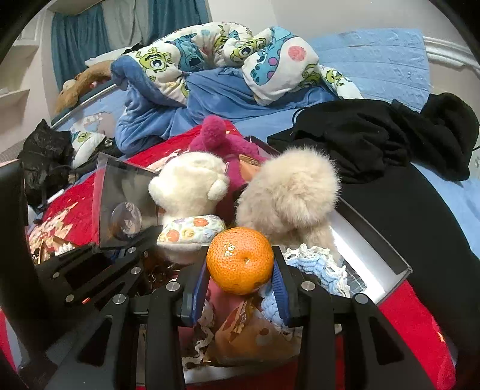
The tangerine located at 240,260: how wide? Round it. 0.04 meters.
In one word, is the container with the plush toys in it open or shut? Open
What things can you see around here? I can see an orange fruit, plush toys in a box, a blanket with cartoon monster faces, black cloth, a red patterned cloth and blue curtains.
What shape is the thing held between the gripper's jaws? Round, like a ball
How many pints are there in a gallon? Eight pints
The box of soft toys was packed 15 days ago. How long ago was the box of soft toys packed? 15 days ago
